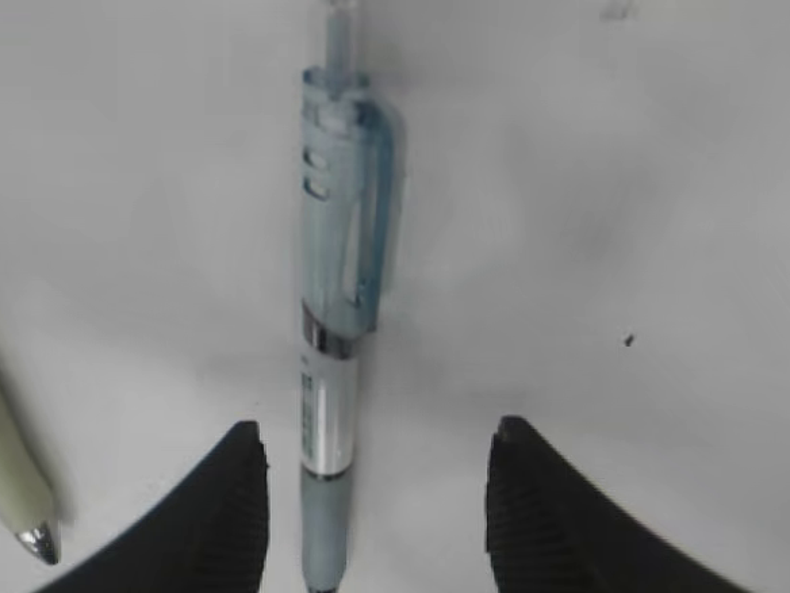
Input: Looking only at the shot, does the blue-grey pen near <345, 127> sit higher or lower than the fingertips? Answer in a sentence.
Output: The blue-grey pen near <345, 127> is higher in the shot.
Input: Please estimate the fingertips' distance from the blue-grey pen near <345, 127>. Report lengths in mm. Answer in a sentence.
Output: From the end effector fingertips to the blue-grey pen near <345, 127> it is 55 mm.
